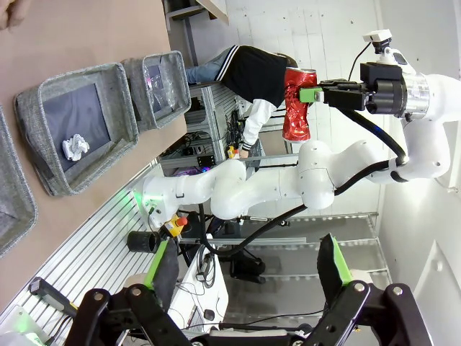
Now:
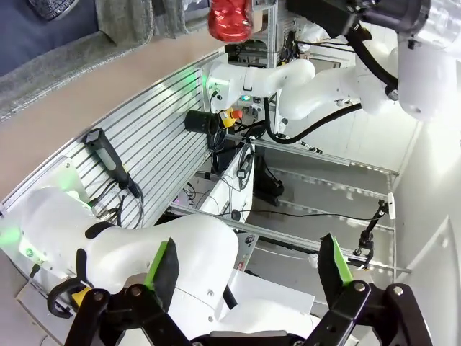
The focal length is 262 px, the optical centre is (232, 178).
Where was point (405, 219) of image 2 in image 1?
[395, 255]
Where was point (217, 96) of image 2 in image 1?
[156, 211]
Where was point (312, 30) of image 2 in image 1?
[253, 104]
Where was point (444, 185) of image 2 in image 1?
[423, 211]
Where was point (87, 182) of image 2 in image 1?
[43, 323]
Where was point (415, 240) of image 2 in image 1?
[411, 272]
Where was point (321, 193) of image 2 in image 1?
[306, 256]
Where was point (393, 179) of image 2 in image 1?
[374, 220]
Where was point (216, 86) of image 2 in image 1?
[152, 202]
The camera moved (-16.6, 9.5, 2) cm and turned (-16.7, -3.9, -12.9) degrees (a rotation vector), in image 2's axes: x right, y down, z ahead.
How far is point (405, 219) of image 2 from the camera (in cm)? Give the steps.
In image 1: (395, 255)
Lens distortion: too large to triangulate
Depth by eye ≈ 300.8 cm
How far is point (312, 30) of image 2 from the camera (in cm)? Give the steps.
In image 1: (253, 104)
Lens distortion: too large to triangulate
Depth by eye ≈ 221.4 cm
